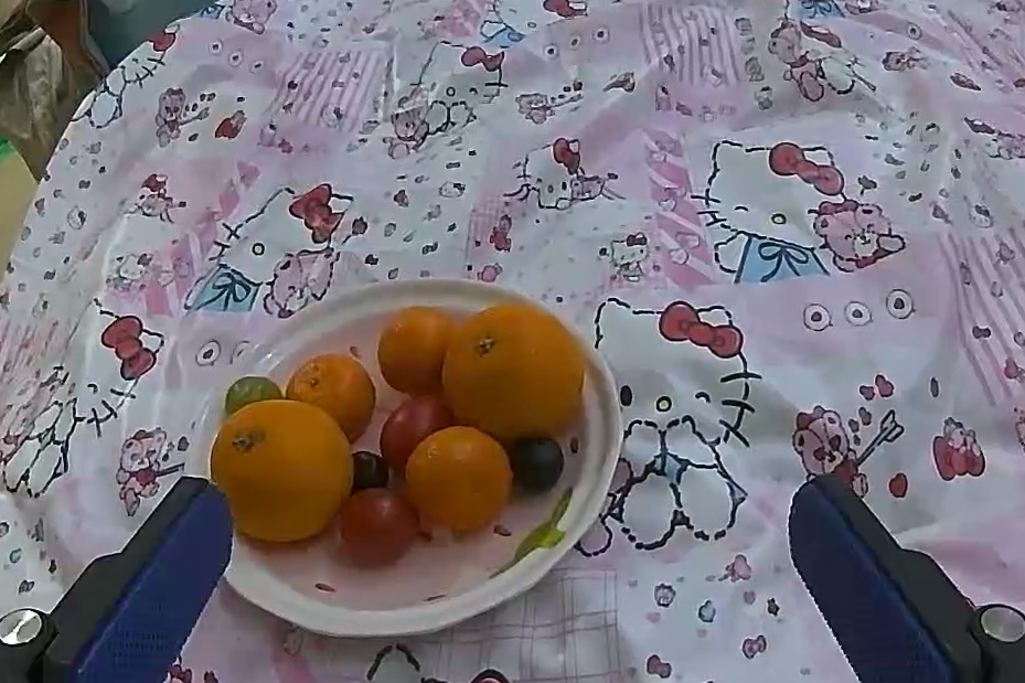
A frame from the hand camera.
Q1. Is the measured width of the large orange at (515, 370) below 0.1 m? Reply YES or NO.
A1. YES

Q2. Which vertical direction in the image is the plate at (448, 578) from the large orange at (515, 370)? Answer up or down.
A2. down

